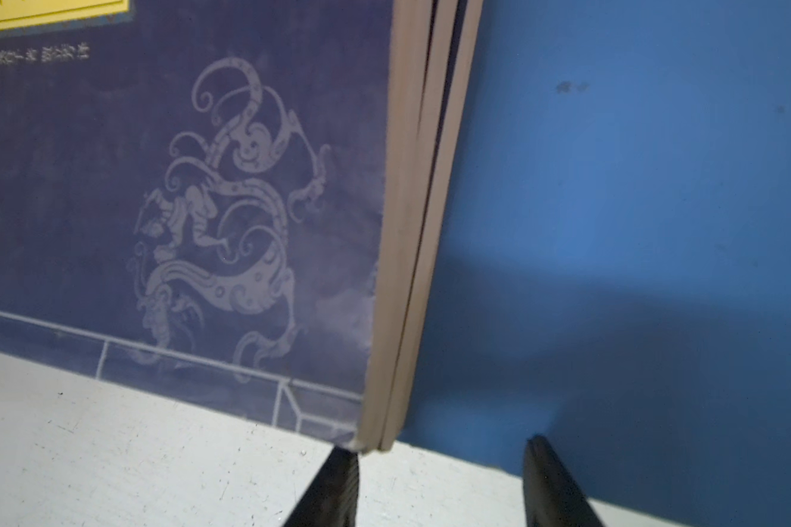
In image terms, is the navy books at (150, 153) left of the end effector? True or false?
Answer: true
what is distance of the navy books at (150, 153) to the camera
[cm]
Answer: 9.9 cm
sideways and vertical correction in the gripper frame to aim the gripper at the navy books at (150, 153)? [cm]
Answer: left 7.1 cm; up 5.8 cm
